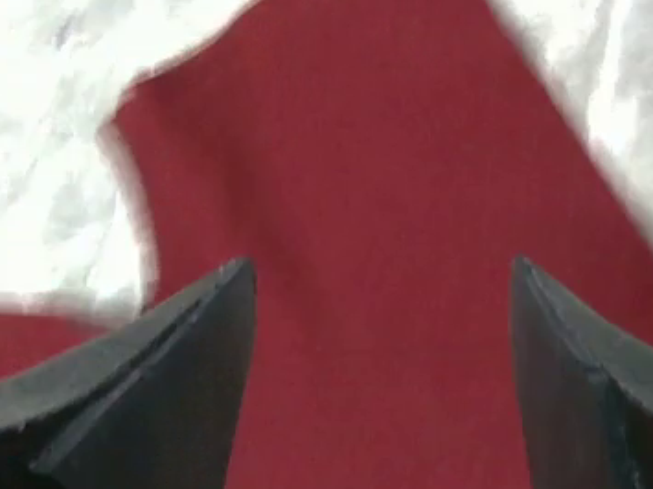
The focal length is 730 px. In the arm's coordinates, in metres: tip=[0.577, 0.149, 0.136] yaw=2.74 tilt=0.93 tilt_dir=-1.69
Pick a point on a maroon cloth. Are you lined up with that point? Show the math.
Maroon cloth: at (363, 140)
Going straight down, the gripper lands at: (516, 237)
Gap right in the image ≈ -0.061 m
Gap up in the image ≈ 0.037 m
Image right, in the arm's axes = (cos(yaw), sin(yaw)) = (cos(2.74), sin(2.74)) = (-0.920, 0.391)
Image up, in the arm's axes = (-sin(yaw), cos(yaw)) = (-0.391, -0.920)
Move = gap right × image right + gap up × image up = -0.061 × (-0.920, 0.391) + 0.037 × (-0.391, -0.920) = (0.042, -0.058) m
Goal = tip + move = (0.577, 0.149) + (0.042, -0.058) = (0.619, 0.091) m
Distance to move = √(0.042² + (-0.058)²) = 0.072 m
Lined up (within 0.02 m)? 0.072 ≥ 0.02, so no
